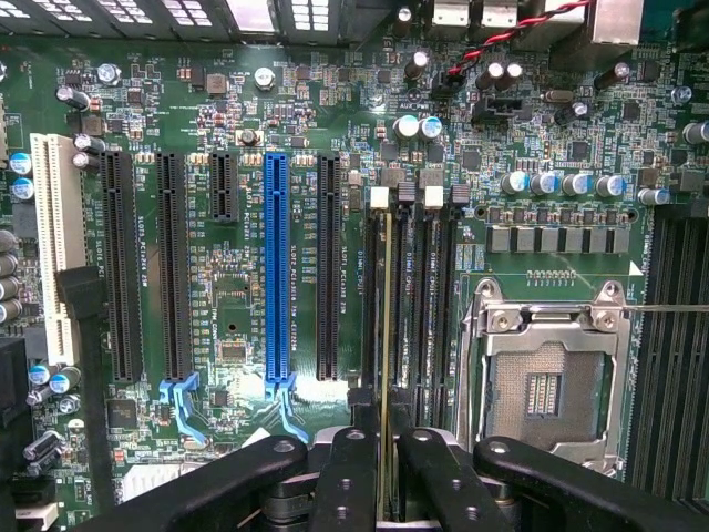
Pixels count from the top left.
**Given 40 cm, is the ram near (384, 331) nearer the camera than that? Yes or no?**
Yes

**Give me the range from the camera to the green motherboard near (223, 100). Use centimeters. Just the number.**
17.1

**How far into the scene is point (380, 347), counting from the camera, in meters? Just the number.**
0.186

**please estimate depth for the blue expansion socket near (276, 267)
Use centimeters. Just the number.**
17.7

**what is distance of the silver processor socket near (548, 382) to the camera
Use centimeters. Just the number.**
19.4

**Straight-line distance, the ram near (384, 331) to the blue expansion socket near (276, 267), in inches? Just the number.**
2.0

